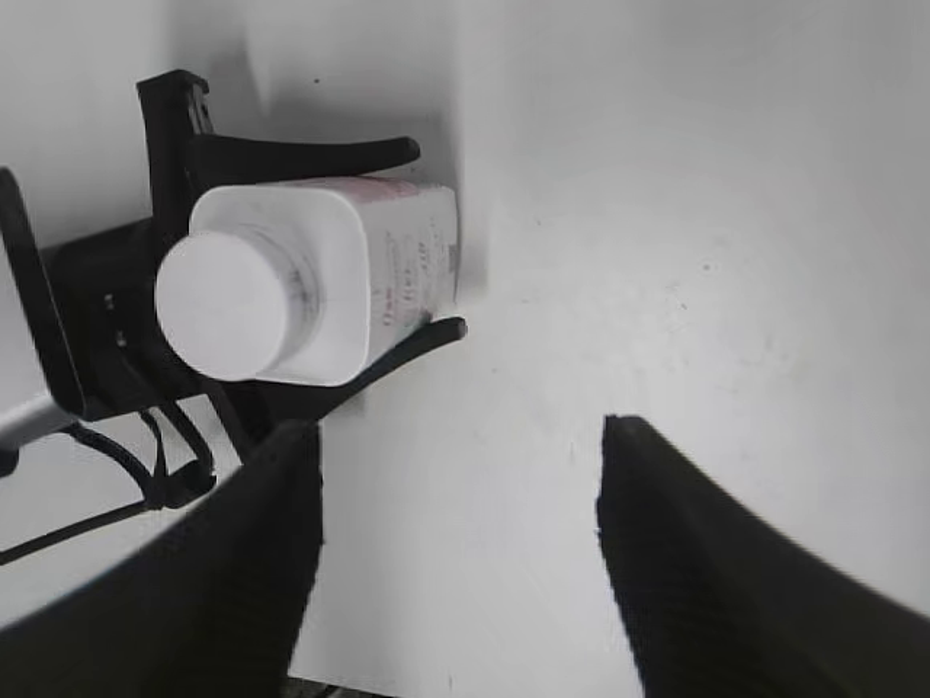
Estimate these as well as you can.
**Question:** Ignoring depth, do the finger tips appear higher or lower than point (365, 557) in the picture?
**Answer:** higher

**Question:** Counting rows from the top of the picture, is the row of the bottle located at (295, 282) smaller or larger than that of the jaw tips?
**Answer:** smaller

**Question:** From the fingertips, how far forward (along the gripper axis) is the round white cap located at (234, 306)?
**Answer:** ~0.064 m

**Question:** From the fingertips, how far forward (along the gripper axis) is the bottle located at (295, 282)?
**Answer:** ~0.063 m

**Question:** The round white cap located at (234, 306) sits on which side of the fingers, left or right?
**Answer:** left

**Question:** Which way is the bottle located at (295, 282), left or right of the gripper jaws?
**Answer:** left

